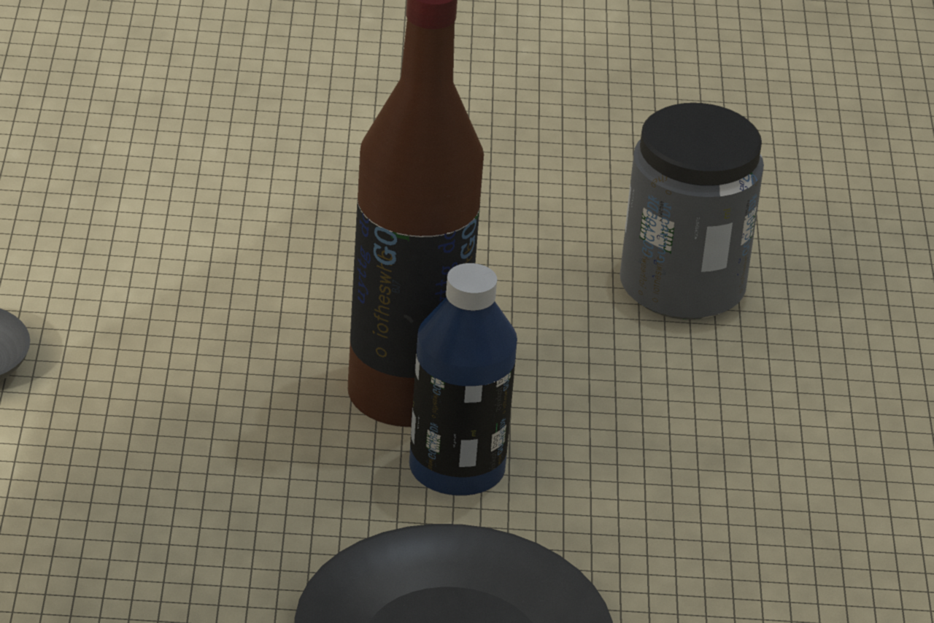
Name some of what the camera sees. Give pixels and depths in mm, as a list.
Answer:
- jar [692,211]: 2095 mm

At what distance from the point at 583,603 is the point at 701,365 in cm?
27.1

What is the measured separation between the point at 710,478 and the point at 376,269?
251mm

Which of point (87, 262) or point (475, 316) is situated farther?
point (87, 262)

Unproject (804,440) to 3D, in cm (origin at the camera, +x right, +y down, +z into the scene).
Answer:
(21.6, 8.3, 206.0)

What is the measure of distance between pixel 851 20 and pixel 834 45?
41mm

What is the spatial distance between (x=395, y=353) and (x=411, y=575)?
0.160 metres

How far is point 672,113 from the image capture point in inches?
83.77

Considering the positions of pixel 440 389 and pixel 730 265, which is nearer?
pixel 440 389

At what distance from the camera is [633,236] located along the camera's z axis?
213.8cm

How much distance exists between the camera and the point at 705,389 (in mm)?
2096

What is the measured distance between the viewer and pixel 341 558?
191.4 cm

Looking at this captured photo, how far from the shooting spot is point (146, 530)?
195.0cm

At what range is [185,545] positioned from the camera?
194.2 cm

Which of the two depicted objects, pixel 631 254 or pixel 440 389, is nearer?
pixel 440 389

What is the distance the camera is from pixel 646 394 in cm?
208.8

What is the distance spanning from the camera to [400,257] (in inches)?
77.42

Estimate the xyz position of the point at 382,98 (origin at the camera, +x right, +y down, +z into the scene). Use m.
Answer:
(-0.062, -0.155, 2.347)
